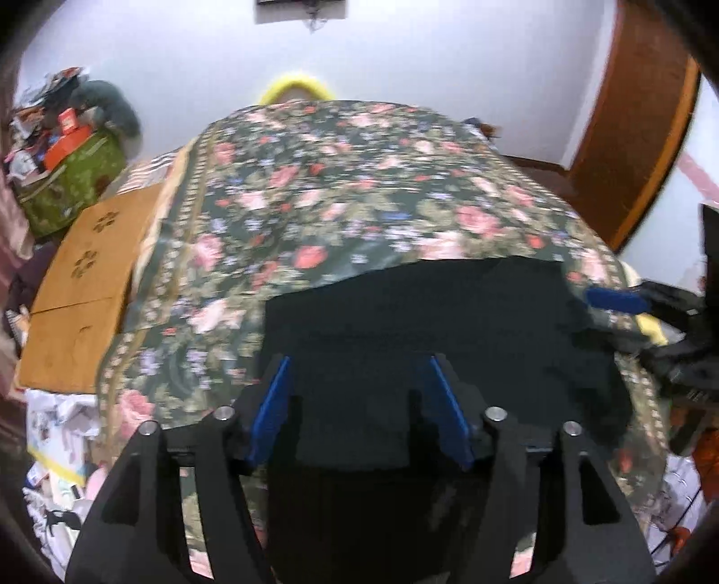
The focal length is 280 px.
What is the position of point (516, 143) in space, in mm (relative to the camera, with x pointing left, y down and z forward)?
(-1125, -1063, 1566)

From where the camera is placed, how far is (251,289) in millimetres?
308

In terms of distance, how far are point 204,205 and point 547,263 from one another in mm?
495

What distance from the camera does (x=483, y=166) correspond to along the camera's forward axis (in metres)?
0.511

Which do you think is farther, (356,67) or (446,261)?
(356,67)

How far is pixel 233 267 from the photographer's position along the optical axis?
369 mm

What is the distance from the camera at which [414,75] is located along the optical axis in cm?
112.0

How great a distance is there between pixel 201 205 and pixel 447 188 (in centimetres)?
38.5

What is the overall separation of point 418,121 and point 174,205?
57.5 cm

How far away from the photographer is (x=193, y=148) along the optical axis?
476 mm

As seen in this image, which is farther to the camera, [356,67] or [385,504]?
[356,67]

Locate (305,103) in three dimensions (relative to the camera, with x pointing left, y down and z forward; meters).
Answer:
(0.136, -0.459, 0.558)

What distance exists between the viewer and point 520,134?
4.935ft

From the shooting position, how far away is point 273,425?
0.257ft

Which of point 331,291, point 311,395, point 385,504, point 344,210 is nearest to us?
point 385,504

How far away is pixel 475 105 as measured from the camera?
1.309m

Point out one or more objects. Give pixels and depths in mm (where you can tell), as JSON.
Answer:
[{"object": "garment", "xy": [431, 324], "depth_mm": 192}, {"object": "bag", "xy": [67, 179]}, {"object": "flowered bed", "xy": [341, 189], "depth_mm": 327}]

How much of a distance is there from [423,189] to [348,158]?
246 mm
